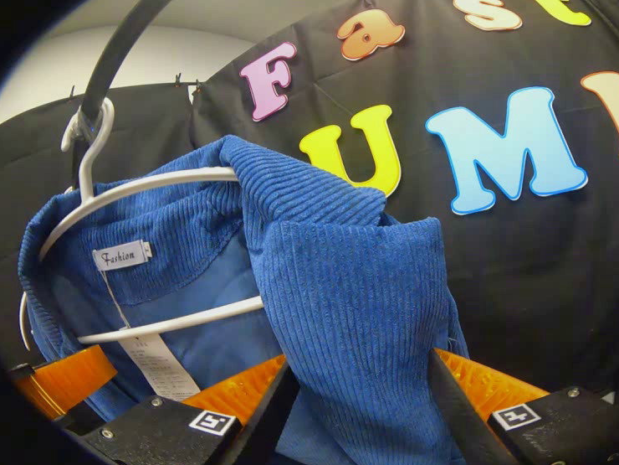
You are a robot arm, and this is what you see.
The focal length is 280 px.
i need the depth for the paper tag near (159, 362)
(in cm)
14.7 centimetres
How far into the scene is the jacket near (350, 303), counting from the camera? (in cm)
10.4 centimetres
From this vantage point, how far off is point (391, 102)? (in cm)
62.7 centimetres
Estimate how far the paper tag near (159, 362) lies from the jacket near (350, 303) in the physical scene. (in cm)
15.2 centimetres
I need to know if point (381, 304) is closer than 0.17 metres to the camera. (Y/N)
Y
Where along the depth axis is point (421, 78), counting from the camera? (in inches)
22.0 inches
